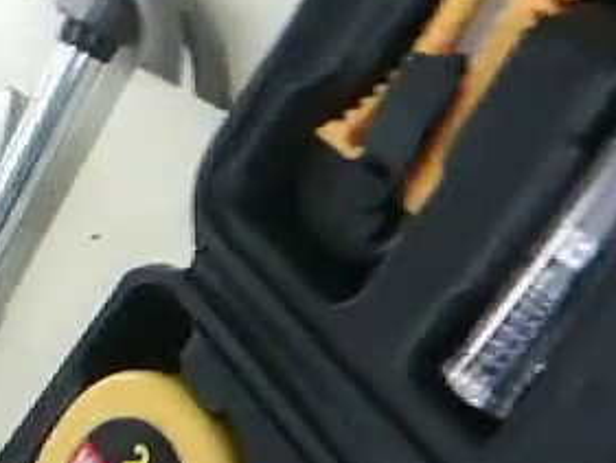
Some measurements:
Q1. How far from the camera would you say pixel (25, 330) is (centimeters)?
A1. Looks like 29 cm.

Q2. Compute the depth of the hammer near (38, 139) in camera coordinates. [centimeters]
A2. Close to 30 cm.

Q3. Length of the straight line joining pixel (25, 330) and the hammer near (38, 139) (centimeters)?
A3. It comes to 5 cm.

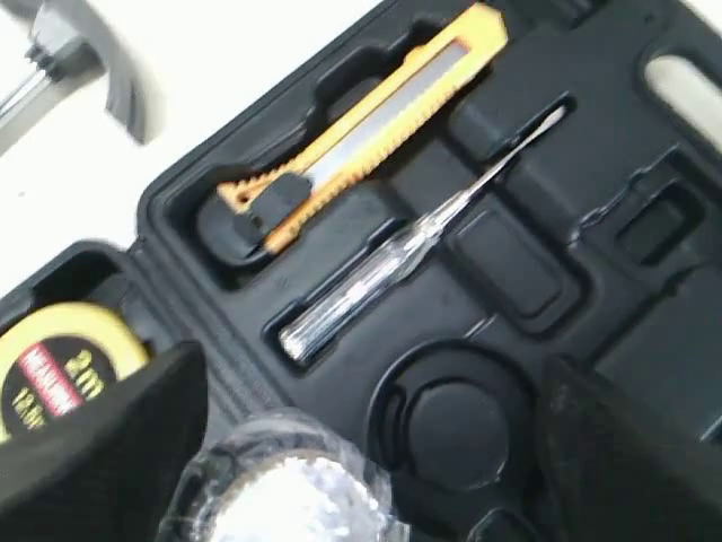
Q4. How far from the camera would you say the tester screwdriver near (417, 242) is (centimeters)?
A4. Looks like 21 cm.

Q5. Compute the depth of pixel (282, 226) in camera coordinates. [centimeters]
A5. Close to 22 cm.

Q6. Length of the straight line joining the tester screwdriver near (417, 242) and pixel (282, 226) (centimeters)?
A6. It comes to 5 cm.

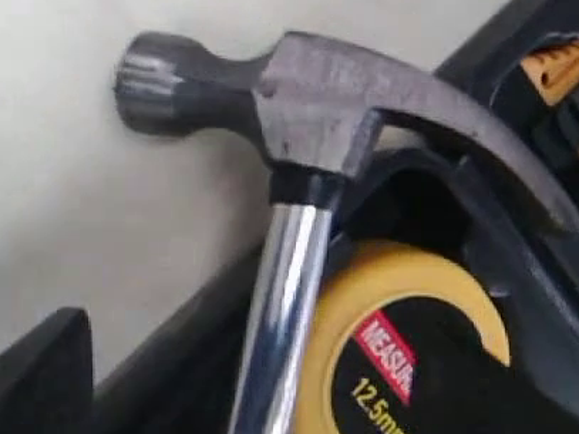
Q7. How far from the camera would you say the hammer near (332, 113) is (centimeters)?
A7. Looks like 13 cm.

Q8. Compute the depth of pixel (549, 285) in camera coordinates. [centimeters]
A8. Close to 19 cm.

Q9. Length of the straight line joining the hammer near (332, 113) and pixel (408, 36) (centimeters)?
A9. It comes to 8 cm.

